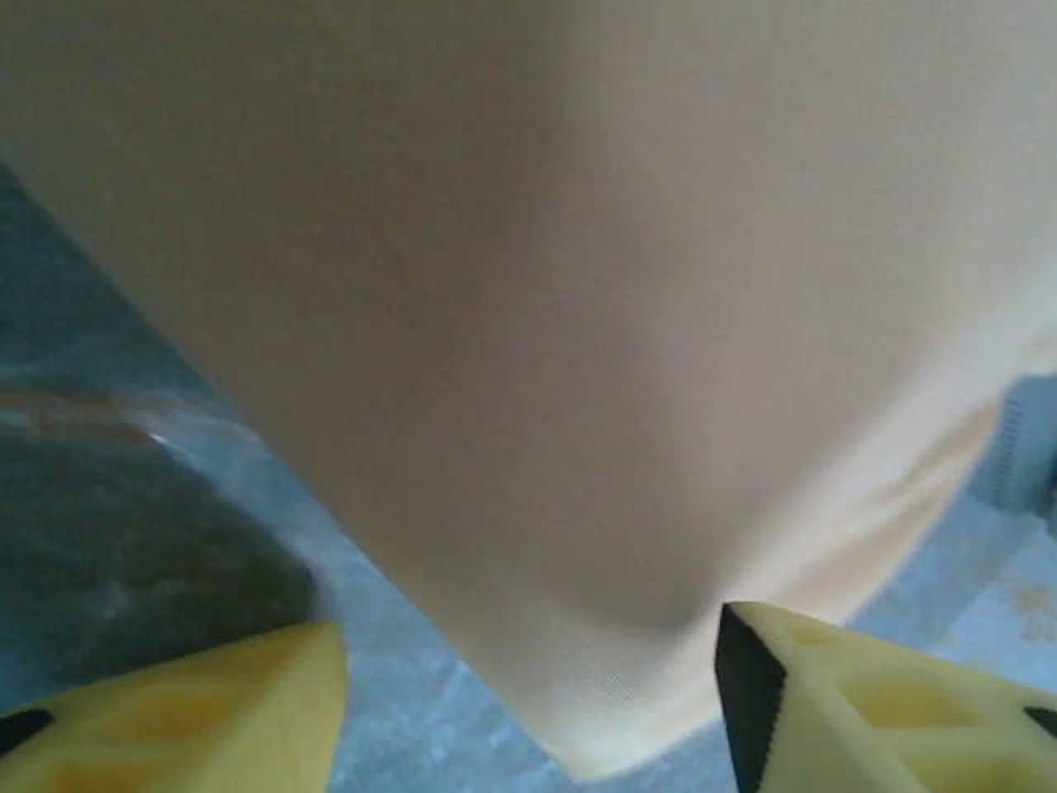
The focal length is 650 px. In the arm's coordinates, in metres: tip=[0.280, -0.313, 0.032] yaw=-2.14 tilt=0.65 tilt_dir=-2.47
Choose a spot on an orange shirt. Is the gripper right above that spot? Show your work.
Orange shirt: at (578, 331)
Going straight down, the gripper lands at: (465, 560)
Error right in the picture ≈ 0.022 m
Error up in the picture ≈ 0.034 m
Picture right, in the arm's axes = (cos(yaw), sin(yaw)) = (cos(-2.14), sin(-2.14)) = (-0.539, -0.842)
Picture up, in the arm's axes = (-sin(yaw), cos(yaw)) = (0.842, -0.539)
Move = error right × picture right + error up × picture up = 0.022 × (-0.539, -0.842) + 0.034 × (0.842, -0.539) = (0.017, -0.037) m
Goal = tip + move = (0.280, -0.313) + (0.017, -0.037) = (0.297, -0.350) m
Distance to move = √(0.017² + (-0.037)²) = 0.041 m
Lined up (within 0.02 m)? 0.041 ≥ 0.02, so no
